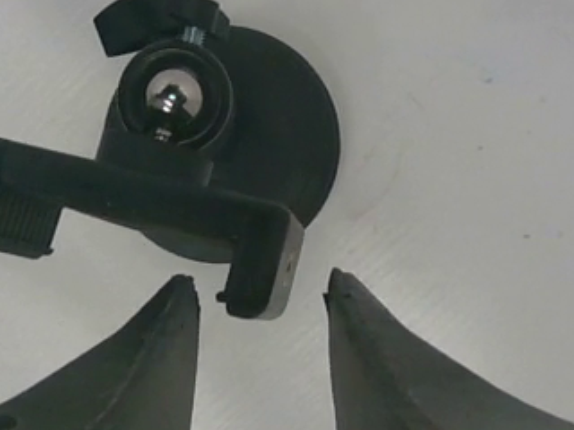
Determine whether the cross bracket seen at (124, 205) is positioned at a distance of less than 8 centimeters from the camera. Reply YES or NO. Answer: NO
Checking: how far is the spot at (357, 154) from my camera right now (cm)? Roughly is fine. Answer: Roughly 34 centimeters from the viewpoint.
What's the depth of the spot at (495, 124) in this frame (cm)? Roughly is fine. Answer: Close to 34 centimeters.
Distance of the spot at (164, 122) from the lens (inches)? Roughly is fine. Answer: I'd say 6 inches.
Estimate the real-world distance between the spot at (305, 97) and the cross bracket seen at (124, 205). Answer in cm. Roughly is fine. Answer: Roughly 19 centimeters in a straight line.
